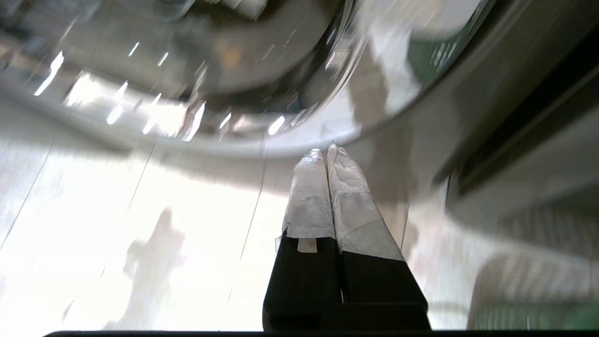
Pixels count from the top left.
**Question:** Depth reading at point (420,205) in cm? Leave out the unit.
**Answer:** 66.6

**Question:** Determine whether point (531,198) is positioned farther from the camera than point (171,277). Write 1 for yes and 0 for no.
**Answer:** 0

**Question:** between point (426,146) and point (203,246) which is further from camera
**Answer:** point (203,246)

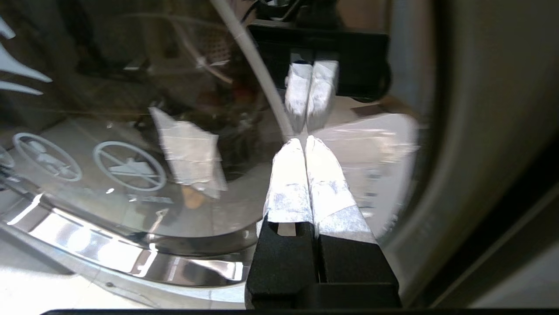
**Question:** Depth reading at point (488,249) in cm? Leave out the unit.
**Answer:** 22.8

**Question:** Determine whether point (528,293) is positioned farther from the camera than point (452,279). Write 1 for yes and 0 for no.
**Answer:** 0

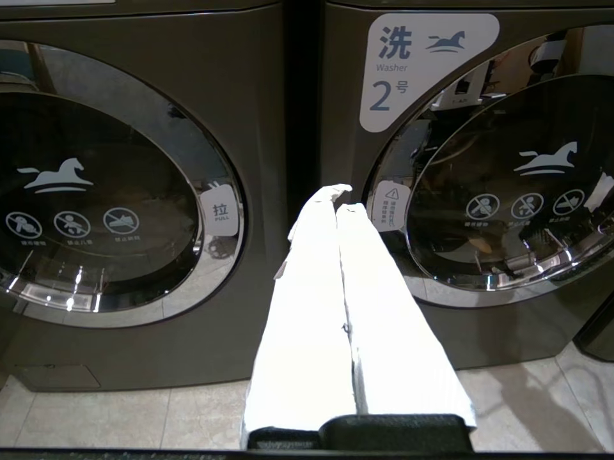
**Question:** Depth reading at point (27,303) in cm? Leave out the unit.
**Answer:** 75.3

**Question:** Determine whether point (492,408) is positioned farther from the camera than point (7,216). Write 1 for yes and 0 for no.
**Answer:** 1

